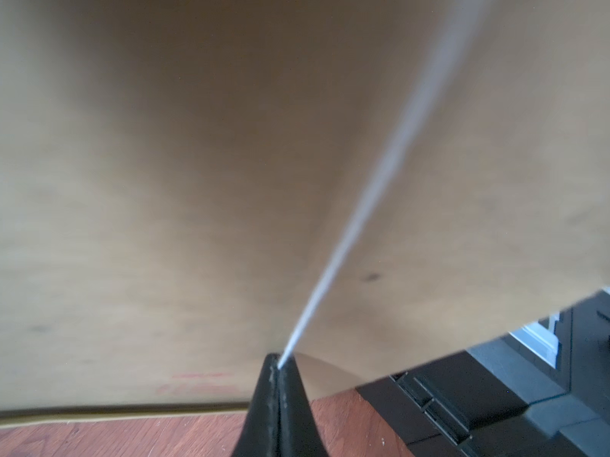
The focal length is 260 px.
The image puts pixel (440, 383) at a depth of 22.4 cm.
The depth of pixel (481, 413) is 21.1 cm.
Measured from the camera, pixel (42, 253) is 4.3 cm away.
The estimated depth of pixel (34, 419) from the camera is 10.6 cm.
